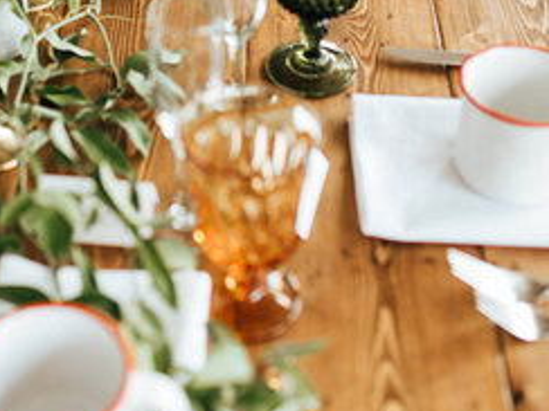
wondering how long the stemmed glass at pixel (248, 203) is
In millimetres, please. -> close to 147 millimeters
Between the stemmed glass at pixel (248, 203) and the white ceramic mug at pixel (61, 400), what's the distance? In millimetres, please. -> Approximately 161 millimeters.
